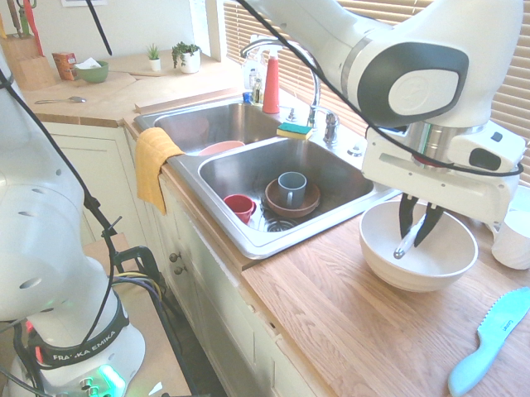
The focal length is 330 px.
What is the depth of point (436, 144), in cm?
38.5
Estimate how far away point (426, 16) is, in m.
0.311
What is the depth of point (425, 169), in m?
0.441
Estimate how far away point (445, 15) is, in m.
0.306
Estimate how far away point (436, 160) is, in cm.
41.0
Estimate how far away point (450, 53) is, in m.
0.304
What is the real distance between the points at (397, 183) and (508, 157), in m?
0.148
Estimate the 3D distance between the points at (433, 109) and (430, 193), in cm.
15.9
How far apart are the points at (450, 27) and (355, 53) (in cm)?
8.6
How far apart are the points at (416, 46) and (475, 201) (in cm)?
22.1
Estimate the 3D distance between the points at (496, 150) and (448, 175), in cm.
7.2
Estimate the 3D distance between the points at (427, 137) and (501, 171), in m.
0.085
